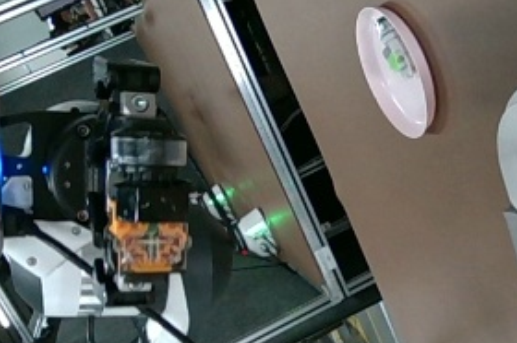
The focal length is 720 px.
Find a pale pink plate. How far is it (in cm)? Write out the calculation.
Position in the image: (396, 65)
Endpoints: (371, 8), (422, 133)
Size in pixels = sqrt((422 - 371)**2 + (133 - 8)**2) = 135 px
Actual size ~ 17.9 cm
Distance from the camera = focal length * actual size / size in pixels = 720 * 17.9 / 135 = 95.5 cm
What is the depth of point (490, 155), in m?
0.861
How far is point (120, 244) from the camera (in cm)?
39.6
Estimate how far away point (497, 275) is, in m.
1.007
